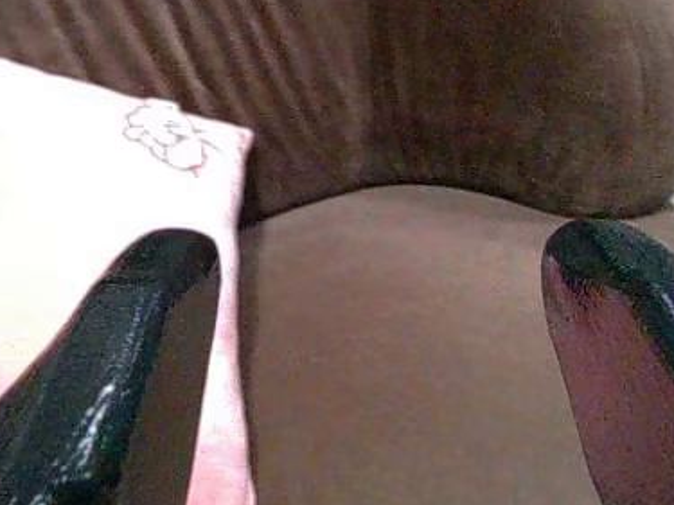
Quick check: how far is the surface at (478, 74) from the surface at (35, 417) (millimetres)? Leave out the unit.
680

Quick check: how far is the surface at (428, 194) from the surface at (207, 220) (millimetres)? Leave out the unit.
288

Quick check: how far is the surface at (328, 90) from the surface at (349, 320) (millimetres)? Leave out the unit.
248

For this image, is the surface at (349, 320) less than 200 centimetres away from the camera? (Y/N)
Y

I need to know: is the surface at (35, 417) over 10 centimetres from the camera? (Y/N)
N

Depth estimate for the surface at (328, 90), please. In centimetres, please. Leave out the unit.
74.6

